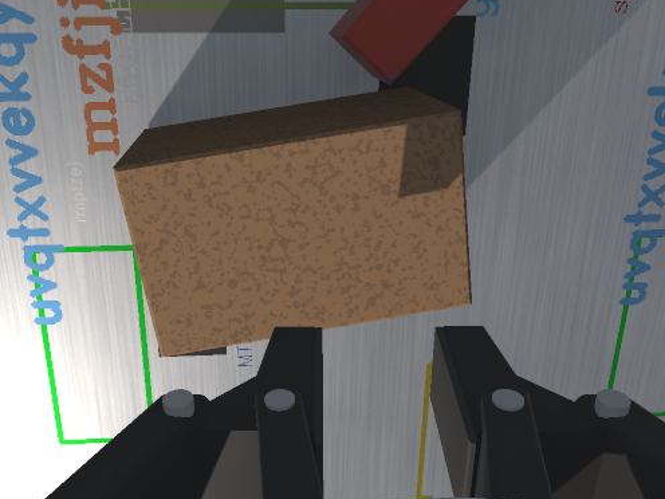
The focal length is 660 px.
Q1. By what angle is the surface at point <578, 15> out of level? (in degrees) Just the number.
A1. 0

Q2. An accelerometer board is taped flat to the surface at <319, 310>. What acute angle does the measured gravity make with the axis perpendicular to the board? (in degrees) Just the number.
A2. 0

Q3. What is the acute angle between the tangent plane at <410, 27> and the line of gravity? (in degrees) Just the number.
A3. 90

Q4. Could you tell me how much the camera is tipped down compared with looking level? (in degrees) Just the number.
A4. 69

